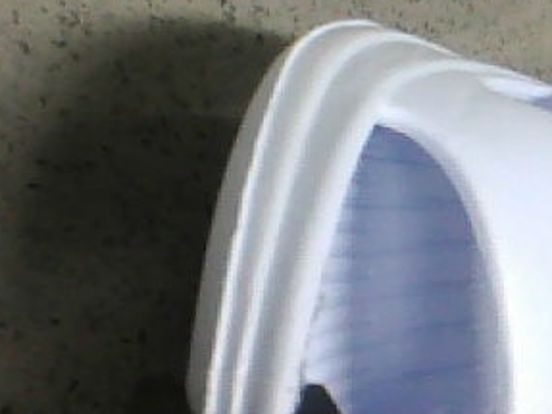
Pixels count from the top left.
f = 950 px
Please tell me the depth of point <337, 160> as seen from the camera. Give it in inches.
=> Somewhere near 4.8 in.
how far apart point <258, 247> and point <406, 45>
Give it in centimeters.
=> That's roughly 5.4 cm.
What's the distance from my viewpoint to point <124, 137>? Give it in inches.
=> Looks like 6.8 in.
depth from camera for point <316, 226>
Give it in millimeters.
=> Somewhere near 116 mm.
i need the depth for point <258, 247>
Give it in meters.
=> Around 0.113 m.
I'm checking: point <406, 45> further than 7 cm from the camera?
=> Yes.
